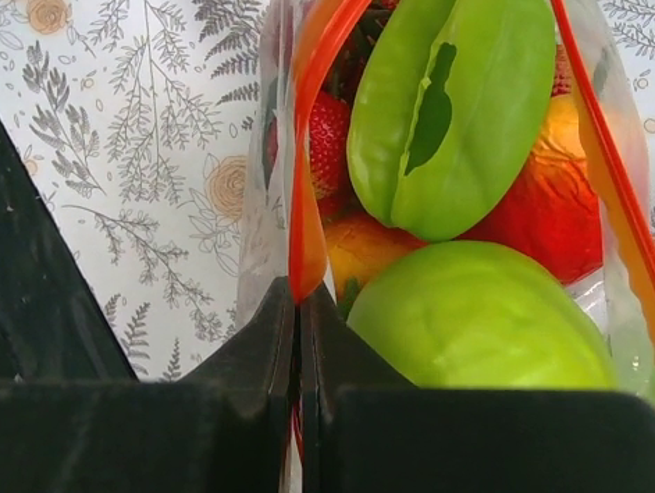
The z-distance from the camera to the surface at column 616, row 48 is 33.0 cm.
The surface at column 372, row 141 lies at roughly 17.1 cm from the camera.
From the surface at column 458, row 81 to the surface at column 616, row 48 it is 22.9 cm.
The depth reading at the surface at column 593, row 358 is 14.9 cm.
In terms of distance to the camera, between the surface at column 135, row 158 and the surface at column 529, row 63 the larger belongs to the surface at column 135, row 158.
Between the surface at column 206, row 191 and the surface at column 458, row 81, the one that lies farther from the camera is the surface at column 206, row 191.
